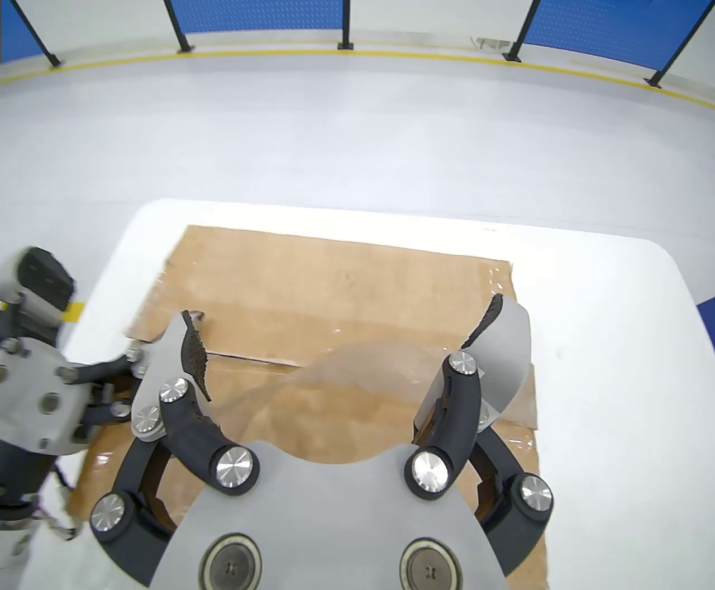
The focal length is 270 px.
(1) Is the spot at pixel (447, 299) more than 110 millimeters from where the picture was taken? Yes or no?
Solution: Yes.
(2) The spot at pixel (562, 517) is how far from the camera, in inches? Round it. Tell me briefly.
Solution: Looking through the camera, the spot at pixel (562, 517) is about 11 inches away.
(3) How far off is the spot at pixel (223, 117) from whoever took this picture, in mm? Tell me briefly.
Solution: The camera sees the spot at pixel (223, 117) at a depth of 1720 millimeters.
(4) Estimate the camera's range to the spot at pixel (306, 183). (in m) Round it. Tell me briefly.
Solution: Seen from the camera, the spot at pixel (306, 183) lies at a depth of 1.43 meters.
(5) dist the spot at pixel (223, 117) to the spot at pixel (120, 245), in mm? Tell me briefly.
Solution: Straight-line distance, the spot at pixel (223, 117) to the spot at pixel (120, 245): 1692 millimeters.
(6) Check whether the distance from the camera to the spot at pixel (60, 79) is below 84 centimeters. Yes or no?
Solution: No.
